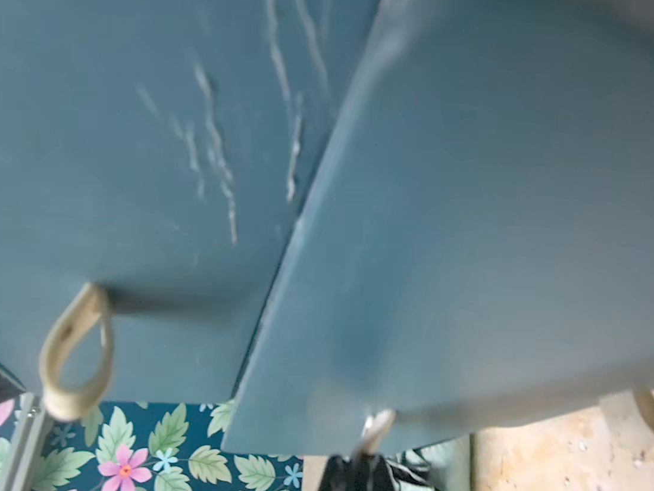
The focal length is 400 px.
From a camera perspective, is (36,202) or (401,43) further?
(36,202)

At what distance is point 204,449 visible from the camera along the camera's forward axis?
0.650 meters

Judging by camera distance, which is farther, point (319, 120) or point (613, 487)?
point (613, 487)

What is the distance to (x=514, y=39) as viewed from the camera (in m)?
0.041

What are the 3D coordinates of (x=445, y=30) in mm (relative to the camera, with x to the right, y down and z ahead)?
(12, -20, 40)

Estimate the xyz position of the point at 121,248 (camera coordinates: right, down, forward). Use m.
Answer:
(-0.034, 0.001, 0.068)

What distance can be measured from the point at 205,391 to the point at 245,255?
8.7 centimetres

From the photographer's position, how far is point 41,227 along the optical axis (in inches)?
2.56

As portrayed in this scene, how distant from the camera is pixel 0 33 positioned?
44 mm

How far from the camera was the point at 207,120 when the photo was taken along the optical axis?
0.164 feet

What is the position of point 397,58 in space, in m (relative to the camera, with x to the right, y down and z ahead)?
(0.007, -0.018, 0.042)

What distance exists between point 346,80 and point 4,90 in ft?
0.133

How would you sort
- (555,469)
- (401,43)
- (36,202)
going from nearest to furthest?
(401,43), (36,202), (555,469)

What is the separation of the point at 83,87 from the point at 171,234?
2.4cm

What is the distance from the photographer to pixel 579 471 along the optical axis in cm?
17.0

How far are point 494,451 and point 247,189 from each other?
228 mm

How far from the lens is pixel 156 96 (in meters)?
0.048

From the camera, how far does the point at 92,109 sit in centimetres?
4.9

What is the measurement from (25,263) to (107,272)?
13mm

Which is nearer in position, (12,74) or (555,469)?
(12,74)

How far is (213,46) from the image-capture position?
0.044 meters

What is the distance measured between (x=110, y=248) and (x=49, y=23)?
34 millimetres

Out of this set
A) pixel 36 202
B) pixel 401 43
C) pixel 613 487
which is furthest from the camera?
pixel 613 487
